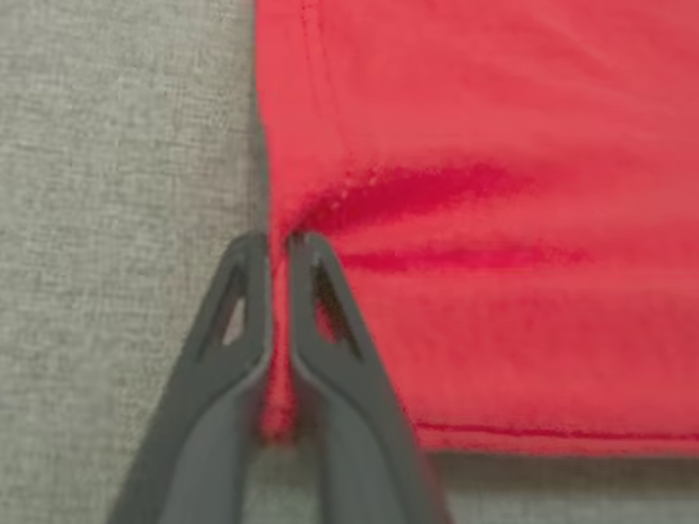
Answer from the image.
Taking depth into account, what's the distance between the surface at <10, 336> and the surface at <372, 223>? No need to be exact.
68mm
Checking: how far is the surface at <10, 336> from my camera right now? No need to be exact.
113mm
Does the surface at <144, 56> lie farther from the camera than the surface at <372, 223>? Reply YES or NO.
YES
Quick one: depth of the surface at <368, 281>? No need to be exact.
130mm
Quick one: depth of the surface at <621, 320>? No need to be exact.
138mm
How far into the scene is the surface at <414, 71>, counting from the camera? No need to be exact.
166mm
Given 230mm, is the surface at <0, 202> nearer the camera than that? Reply YES or NO.
YES
Estimate the true distance between the surface at <621, 320> and the surface at <368, 281>. No need to be exact.
48mm
